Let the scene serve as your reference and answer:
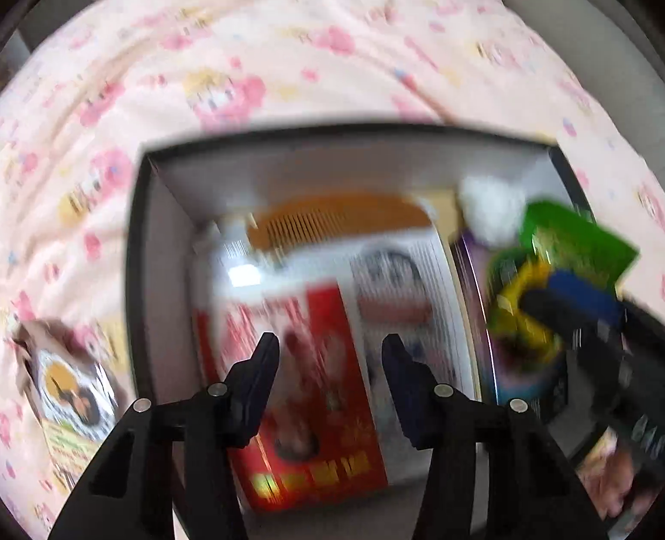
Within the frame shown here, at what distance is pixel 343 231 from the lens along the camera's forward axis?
162mm

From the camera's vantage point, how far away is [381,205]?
173 mm

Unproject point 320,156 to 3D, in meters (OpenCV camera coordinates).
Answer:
(-0.006, -0.061, 0.133)

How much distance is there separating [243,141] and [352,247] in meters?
0.088

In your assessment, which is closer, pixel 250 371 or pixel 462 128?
pixel 250 371

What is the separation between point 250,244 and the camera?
0.514 ft

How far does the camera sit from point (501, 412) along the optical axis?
64mm

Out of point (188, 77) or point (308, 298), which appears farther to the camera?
point (188, 77)

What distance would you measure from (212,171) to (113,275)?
130 millimetres

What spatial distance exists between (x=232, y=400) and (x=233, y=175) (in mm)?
112

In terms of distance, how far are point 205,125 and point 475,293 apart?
26.2 cm

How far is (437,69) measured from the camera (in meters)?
0.228

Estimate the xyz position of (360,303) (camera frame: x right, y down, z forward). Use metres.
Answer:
(0.016, 0.020, 0.152)

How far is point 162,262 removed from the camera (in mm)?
110

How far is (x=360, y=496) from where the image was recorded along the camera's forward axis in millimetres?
118

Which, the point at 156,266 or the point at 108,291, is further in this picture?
the point at 108,291

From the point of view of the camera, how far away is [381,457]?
12.8 cm

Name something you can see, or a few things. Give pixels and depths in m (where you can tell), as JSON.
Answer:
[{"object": "white cotton ball", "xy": [493, 207], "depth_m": 0.154}, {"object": "small printed packet", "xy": [67, 387]}, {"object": "green-yellow snack bag", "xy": [575, 250]}, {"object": "orange comb", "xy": [329, 224], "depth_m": 0.163}, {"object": "red card", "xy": [312, 379], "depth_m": 0.138}]
